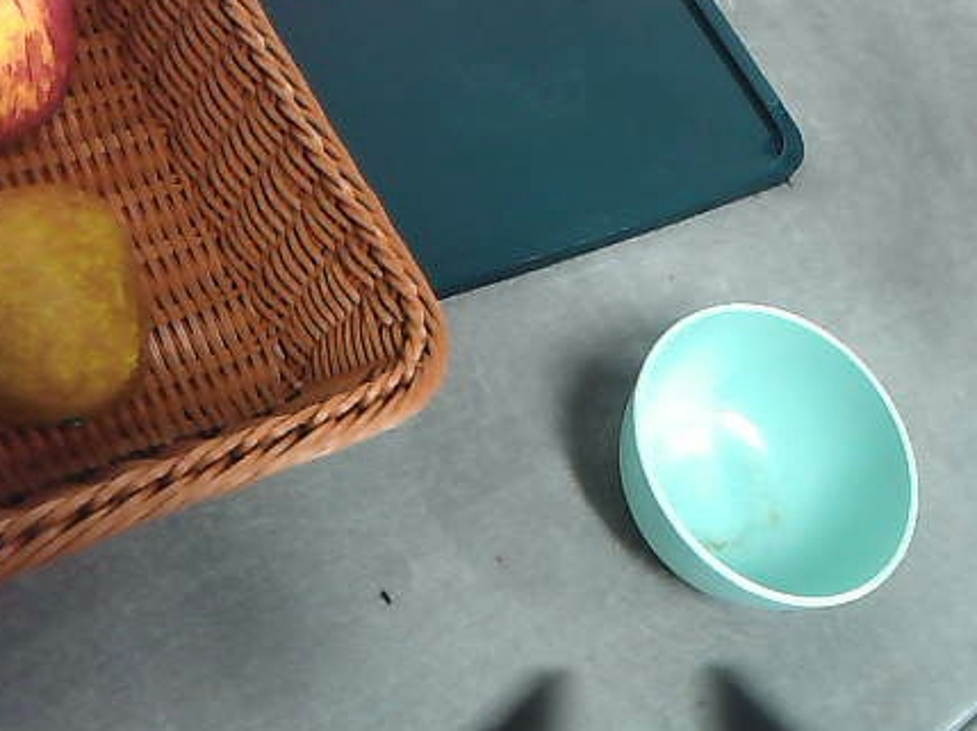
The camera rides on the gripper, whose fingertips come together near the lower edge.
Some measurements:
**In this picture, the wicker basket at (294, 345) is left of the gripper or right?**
Left

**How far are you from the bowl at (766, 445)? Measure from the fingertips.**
0.325 m

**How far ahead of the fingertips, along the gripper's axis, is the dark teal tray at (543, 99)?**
0.391 m

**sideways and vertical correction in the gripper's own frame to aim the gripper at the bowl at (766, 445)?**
Right 0.053 m / down 0.083 m

